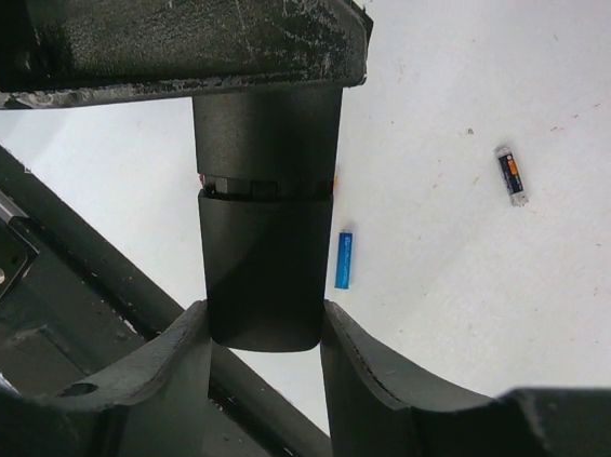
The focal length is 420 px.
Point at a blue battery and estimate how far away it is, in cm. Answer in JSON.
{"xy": [345, 237], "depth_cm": 32.2}
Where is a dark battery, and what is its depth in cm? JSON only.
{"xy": [504, 153], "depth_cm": 30.1}
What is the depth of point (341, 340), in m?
0.103
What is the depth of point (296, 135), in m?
0.111
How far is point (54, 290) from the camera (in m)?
0.373
